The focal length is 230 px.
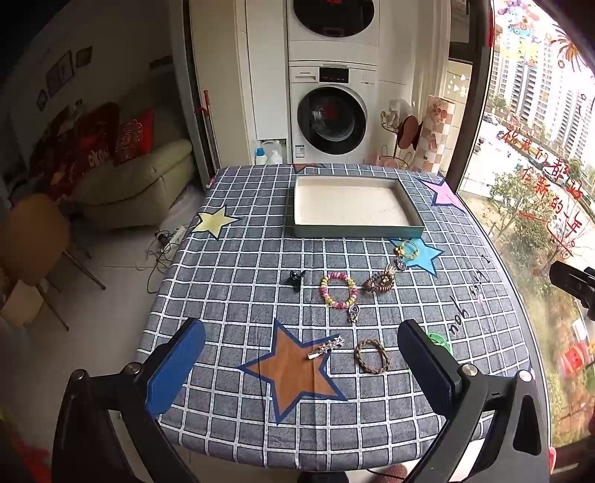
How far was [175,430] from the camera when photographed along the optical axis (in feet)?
0.740

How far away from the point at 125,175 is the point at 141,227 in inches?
20.69

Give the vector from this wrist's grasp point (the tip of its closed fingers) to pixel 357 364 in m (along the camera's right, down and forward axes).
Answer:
(0.085, 0.129, 0.173)

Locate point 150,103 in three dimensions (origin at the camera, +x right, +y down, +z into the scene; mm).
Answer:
(-1105, -1111, 1154)

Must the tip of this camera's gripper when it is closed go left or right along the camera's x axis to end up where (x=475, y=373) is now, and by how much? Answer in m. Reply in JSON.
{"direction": "right", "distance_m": 0.066}

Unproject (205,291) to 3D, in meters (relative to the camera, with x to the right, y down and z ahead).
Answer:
(-0.173, 0.069, 0.394)

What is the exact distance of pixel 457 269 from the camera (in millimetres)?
409

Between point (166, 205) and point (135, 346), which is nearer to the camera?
point (135, 346)

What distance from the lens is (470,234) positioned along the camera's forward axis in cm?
48.0

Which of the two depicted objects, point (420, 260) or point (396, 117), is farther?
point (396, 117)

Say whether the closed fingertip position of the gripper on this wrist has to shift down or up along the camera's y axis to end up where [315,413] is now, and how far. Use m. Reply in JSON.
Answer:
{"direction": "down", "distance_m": 0.183}

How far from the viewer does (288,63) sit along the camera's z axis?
3.627 ft

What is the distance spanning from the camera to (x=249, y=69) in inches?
44.50

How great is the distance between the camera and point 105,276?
1114 millimetres

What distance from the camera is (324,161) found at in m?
1.646

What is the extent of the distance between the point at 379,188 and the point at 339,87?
1.088 m

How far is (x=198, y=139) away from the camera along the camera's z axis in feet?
4.027

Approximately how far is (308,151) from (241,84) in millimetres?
734

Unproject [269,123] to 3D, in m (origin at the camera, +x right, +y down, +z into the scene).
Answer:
(-0.222, -0.944, 1.456)

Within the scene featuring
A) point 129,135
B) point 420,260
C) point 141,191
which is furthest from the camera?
point 129,135

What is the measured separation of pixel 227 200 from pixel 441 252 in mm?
544

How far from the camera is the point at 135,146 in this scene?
119.9 cm

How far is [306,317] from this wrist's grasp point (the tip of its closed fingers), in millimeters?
238

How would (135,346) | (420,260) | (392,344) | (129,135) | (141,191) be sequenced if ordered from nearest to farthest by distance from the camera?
(392,344) < (420,260) < (135,346) < (141,191) < (129,135)

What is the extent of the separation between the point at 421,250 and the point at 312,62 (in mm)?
1387

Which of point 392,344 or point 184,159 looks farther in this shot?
point 184,159

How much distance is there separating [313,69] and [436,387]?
1631mm
